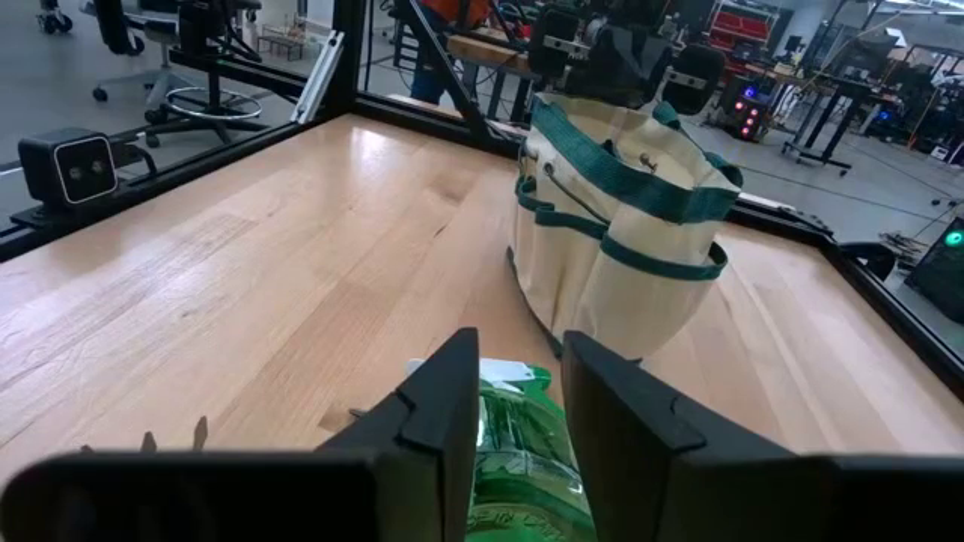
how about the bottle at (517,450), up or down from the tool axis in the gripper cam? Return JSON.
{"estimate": "down"}

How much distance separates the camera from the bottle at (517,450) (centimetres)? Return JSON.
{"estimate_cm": 20.3}

